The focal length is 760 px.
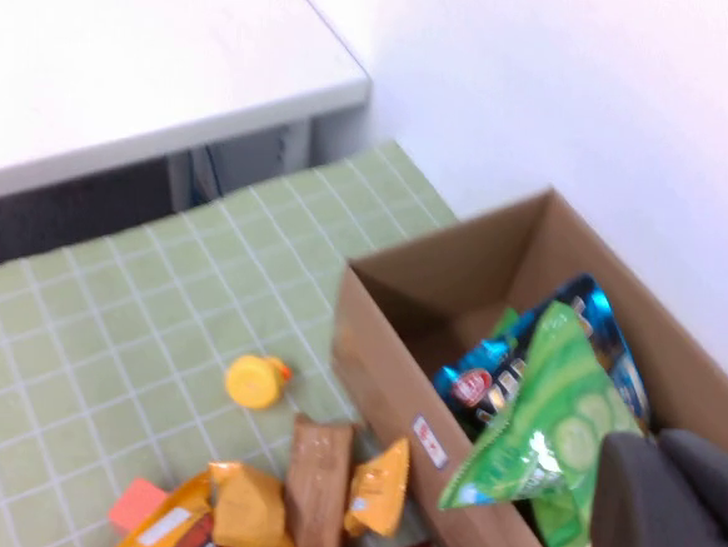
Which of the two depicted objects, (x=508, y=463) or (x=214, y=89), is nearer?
(x=508, y=463)

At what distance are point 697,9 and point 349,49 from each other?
1.561ft

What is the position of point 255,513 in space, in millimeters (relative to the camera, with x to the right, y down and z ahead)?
(-78, 173, 545)

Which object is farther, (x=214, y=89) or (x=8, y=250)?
(x=8, y=250)

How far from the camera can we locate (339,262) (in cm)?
75.1

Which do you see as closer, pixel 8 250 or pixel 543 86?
pixel 543 86

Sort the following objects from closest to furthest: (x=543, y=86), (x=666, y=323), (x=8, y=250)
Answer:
(x=666, y=323) → (x=543, y=86) → (x=8, y=250)

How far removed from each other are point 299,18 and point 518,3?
0.383 metres

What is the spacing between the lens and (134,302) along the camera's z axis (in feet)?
2.298

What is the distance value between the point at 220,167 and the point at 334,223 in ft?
1.901

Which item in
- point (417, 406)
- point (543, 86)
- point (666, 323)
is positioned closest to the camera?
point (417, 406)

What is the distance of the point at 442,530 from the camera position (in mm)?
572

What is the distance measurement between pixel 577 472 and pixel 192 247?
44.9 cm

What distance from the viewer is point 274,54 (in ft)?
2.909

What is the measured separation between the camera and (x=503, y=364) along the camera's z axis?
1.859 feet

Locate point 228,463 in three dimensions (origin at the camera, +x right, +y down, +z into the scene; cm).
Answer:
(-10.4, 14.6, 58.1)

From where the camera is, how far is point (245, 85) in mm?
848

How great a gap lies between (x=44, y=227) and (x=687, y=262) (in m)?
1.511

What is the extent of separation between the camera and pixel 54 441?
61.4 cm

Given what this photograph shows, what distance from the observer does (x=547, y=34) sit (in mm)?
607

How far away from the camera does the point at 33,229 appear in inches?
67.80

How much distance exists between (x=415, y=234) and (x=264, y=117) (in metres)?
0.231

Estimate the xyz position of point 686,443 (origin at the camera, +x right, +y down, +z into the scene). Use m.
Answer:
(0.046, 0.024, 0.110)
